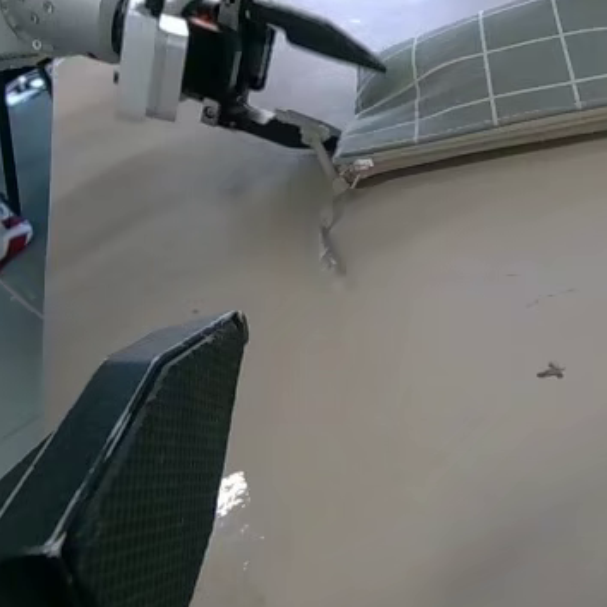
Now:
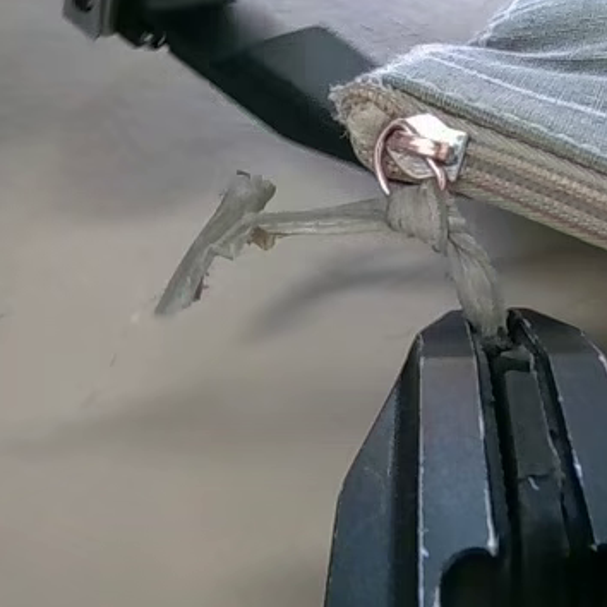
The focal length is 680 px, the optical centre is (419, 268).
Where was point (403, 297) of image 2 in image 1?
[424, 251]
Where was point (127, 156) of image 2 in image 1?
[278, 235]
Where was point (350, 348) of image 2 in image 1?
[403, 276]
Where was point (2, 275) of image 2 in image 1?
[232, 293]
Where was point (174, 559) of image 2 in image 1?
[339, 363]
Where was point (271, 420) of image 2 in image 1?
[372, 310]
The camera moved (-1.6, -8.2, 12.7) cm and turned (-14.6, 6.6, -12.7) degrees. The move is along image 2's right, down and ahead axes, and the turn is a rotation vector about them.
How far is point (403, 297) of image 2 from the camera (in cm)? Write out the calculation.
Match in image 1: (424, 251)
Lens distortion: small
Corrected for the turn = (424, 251) rotated by (14.6, -6.6, 12.7) degrees = (368, 66)
Disparity in y = 66 - 297 = -231 px
Pixels from centre = 66 - 268 = -202 px
Depth = (focal length * move down - pixels from centre * move ahead) / disparity = (680 * (-8.2) - (-202) * 12.7) / (-231) = (-5576 - (-2565.4)) / (-231) = -3010.6 / (-231) = 13.0 cm
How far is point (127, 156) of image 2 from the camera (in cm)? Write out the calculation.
Match in image 1: (278, 235)
Lens distortion: small
Corrected for the turn = (278, 235) rotated by (14.6, -6.6, 12.7) degrees = (216, 10)
Disparity in y = 10 - 156 = -146 px
Pixels from centre = 10 - 268 = -258 px
Depth = (focal length * move down - pixels from centre * move ahead) / disparity = (680 * (-8.2) - (-258) * 12.7) / (-146) = (-5576 - (-3276.6)) / (-146) = -2299.4 / (-146) = 15.7 cm
